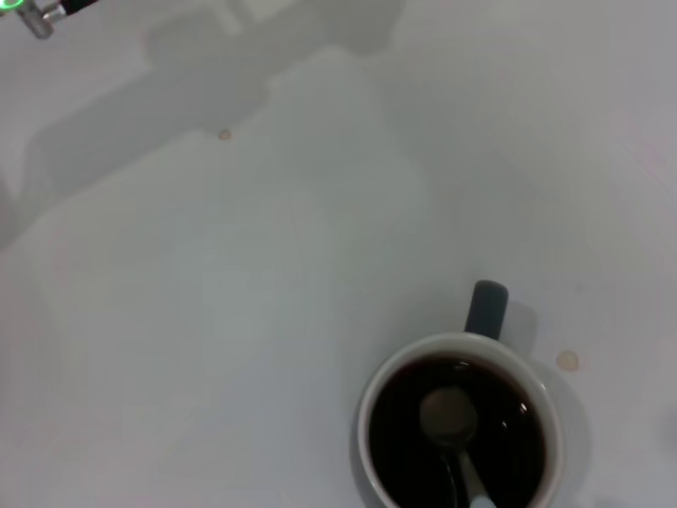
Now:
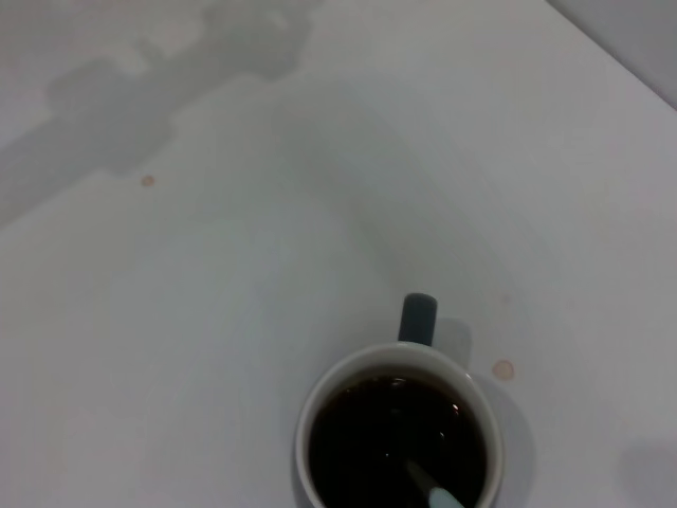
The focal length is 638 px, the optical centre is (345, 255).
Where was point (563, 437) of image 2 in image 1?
[623, 435]
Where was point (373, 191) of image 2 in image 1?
[451, 162]
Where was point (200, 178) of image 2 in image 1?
[277, 136]
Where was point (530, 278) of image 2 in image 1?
[607, 268]
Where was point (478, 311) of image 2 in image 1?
[548, 298]
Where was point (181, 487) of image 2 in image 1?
[242, 440]
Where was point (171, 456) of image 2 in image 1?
[234, 409]
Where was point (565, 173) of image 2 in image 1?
[658, 158]
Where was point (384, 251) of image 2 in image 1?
[456, 226]
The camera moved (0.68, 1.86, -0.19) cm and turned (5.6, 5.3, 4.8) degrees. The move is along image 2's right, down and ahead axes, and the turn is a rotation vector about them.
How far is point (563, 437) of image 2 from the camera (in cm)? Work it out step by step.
Same point in image 1: (623, 435)
Lens distortion: small
Corrected for the turn = (623, 435) rotated by (-5.6, -5.3, -4.8) degrees = (579, 475)
Parallax in y = 475 - 437 = 38 px
Pixels from centre = 475 - 255 = 220 px
Depth = (focal length × move down - pixels from centre × move ahead) / parallax = (638 × 1.86 - 220 × (-0.19)) / 38 = (1186.68 - (-41.8)) / 38 = 1228.48 / 38 = 32.3 cm
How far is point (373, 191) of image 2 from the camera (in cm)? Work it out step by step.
Same point in image 1: (451, 162)
Lens distortion: small
Corrected for the turn = (451, 162) rotated by (-5.6, -5.3, -4.8) degrees = (385, 220)
Parallax in y = 220 - 191 = 29 px
Pixels from centre = 220 - 255 = -35 px
Depth = (focal length × move down - pixels from centre × move ahead) / parallax = (638 × 1.86 - (-35) × (-0.19)) / 29 = (1186.68 - 6.65) / 29 = 1180.03 / 29 = 40.7 cm
